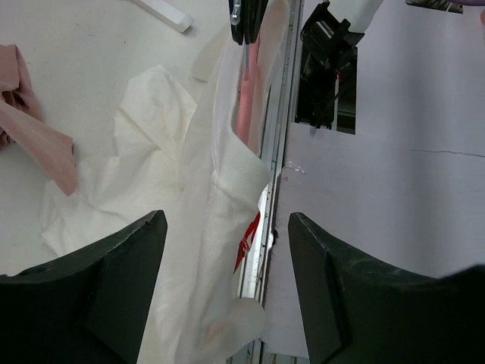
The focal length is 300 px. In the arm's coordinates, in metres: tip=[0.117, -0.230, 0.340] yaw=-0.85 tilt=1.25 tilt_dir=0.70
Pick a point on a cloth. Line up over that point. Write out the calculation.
Cloth: pixel (216, 228)
Where the gripper would land: (225, 227)
Error right in the picture ≈ -0.005 m
Error up in the picture ≈ -0.001 m
Picture right, in the arm's axes = (cos(yaw), sin(yaw)) = (cos(-0.85), sin(-0.85)) = (0.660, -0.751)
Picture up, in the arm's axes = (-sin(yaw), cos(yaw)) = (0.751, 0.660)
Move = error right * picture right + error up * picture up = -0.005 * (0.660, -0.751) + (-0.001) * (0.751, 0.660) = (-0.004, 0.003) m
New position = tip + move = (0.117, -0.230) + (-0.004, 0.003) = (0.113, -0.227) m
Distance to move = sqrt((-0.004)^2 + 0.003^2) = 0.005 m
Lined up before moving (within 0.02 m)? 0.005 < 0.02, so yes
